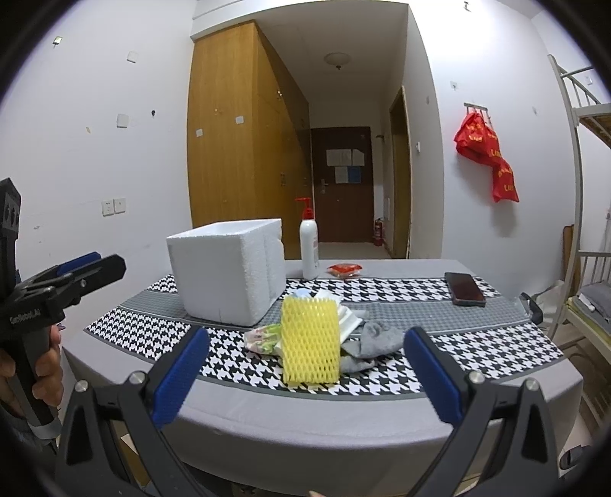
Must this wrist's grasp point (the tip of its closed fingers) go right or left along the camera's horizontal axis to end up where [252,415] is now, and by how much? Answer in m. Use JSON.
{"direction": "left", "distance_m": 0.060}

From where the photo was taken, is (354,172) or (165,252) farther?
(354,172)

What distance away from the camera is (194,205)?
1.70 meters

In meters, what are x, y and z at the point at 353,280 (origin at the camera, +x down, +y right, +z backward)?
(0.049, 0.115, -0.565)

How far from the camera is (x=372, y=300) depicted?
45.5 cm

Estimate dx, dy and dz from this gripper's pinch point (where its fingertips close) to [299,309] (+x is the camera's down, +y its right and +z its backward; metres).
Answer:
(0.027, -0.009, -0.167)

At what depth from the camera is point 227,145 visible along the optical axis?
1.51 meters

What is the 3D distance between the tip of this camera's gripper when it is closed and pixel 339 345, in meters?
0.17

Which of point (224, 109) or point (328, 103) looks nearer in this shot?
point (224, 109)

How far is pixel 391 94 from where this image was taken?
88.63 inches

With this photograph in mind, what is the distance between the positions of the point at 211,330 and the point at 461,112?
174.0cm

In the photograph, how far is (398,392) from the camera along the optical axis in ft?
0.74

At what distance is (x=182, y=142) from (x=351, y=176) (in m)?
2.94

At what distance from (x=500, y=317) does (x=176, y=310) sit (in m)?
0.67

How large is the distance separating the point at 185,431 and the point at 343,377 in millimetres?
211

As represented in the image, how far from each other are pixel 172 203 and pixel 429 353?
5.900 feet

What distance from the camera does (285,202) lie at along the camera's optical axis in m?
2.35

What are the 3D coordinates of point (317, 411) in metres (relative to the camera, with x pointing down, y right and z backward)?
(0.163, 0.012, -0.215)

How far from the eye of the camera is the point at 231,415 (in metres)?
0.21

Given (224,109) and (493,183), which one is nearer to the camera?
(493,183)

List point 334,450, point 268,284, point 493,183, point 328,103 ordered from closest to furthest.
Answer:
1. point 334,450
2. point 268,284
3. point 493,183
4. point 328,103

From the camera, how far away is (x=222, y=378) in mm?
265

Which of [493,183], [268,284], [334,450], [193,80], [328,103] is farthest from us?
[328,103]

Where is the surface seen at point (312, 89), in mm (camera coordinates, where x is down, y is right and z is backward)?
(-2675, 96, -2973)

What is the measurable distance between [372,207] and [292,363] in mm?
3950

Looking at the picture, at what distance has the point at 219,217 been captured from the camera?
1.69m

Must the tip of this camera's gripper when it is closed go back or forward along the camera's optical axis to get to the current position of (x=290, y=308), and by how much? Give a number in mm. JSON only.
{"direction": "forward", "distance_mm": 167}
